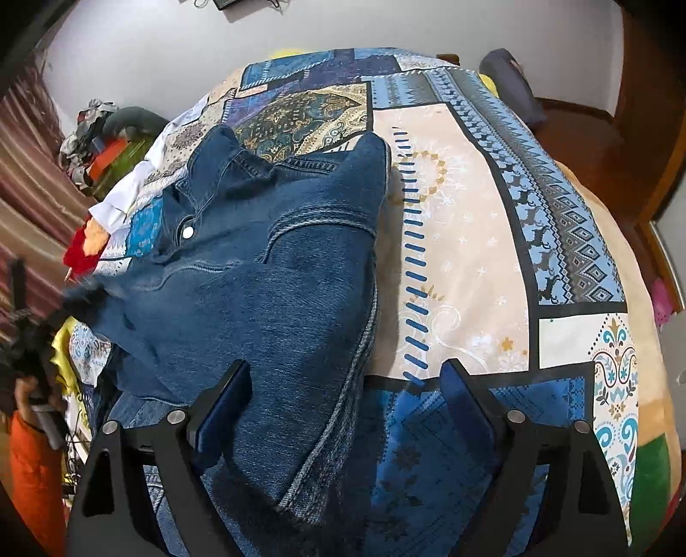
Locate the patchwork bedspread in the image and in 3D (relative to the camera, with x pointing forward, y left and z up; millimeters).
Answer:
(463, 223), at (150, -73, 41)

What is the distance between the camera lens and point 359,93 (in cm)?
29.1

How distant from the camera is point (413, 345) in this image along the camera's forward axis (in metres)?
0.131

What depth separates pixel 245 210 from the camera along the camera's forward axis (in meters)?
0.246

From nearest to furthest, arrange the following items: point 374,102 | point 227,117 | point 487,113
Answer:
point 487,113
point 374,102
point 227,117

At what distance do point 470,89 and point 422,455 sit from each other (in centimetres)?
40.4

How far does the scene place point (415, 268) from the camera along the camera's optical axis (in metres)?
0.152

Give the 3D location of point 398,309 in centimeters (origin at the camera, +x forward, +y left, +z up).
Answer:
(14.4, -2.9, -1.2)

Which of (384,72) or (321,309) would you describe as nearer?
(321,309)

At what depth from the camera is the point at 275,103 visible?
32.6cm

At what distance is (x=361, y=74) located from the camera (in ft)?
1.088

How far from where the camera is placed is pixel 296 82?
1.520 ft

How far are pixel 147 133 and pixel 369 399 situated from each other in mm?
1954

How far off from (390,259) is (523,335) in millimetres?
91

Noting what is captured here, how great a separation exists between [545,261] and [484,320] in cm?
5.5

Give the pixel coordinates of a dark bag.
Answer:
(510, 82)

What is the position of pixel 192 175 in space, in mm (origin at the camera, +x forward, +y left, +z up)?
(287, 207, 153)

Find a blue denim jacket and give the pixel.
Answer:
(275, 274)

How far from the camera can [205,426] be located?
0.213ft

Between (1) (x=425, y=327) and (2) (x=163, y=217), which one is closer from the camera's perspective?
(1) (x=425, y=327)
